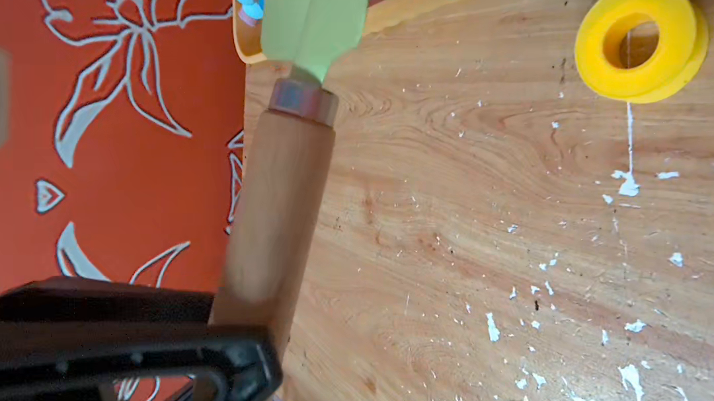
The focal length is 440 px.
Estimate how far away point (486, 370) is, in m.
0.344
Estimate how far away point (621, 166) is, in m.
0.265
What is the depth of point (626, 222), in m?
0.263
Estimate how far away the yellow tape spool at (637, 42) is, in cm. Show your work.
Physical size ≈ 6.2 cm
Edge pixels: (597, 1), (682, 87)
Size in pixels = sqrt((682 - 597)^2 + (87 - 1)^2) = 121 px
Distance from the camera = focal length * physical size / size in pixels = 440 * 6.2 / 121 = 22.5 cm
